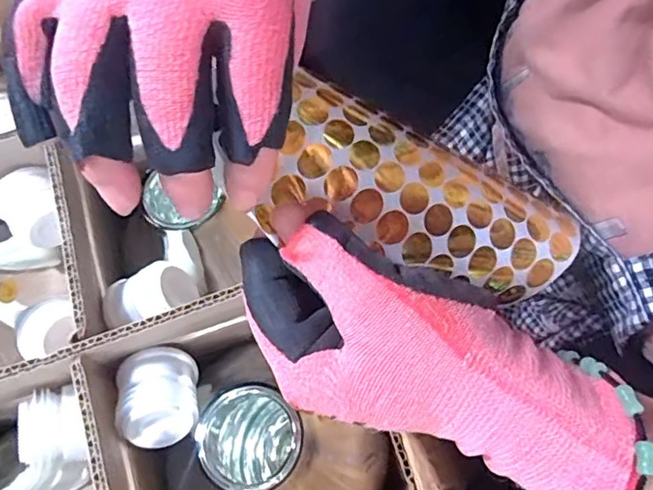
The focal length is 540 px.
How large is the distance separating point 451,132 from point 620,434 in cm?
26.9

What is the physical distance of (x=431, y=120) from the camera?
1.317 ft

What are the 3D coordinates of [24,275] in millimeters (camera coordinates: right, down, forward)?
(-194, 20, 353)

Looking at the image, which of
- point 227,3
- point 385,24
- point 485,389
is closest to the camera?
point 227,3

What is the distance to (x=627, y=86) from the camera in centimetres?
23.8

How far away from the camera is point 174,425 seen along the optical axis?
0.294 meters

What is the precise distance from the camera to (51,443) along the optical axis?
28.8cm

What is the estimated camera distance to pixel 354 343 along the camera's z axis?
0.171 meters

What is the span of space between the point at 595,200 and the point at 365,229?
0.417 feet

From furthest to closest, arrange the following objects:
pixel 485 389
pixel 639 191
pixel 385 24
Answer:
pixel 385 24 > pixel 639 191 > pixel 485 389

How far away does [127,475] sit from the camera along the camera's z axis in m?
0.286

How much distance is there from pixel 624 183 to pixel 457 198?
0.085m

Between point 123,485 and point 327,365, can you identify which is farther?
point 123,485

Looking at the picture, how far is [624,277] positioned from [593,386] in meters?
0.075

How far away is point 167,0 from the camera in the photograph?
0.138 m

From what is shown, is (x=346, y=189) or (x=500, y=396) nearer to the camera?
(x=500, y=396)

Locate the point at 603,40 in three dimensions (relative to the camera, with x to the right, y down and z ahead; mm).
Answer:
(126, -93, 240)

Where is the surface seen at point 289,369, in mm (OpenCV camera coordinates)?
(-13, 42, 183)

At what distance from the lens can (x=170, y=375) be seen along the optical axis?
0.972 ft

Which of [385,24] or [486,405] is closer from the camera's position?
[486,405]

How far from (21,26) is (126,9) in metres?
0.031

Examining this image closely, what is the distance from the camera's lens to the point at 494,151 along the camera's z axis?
38.9 centimetres

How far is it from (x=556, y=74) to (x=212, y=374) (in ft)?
0.829
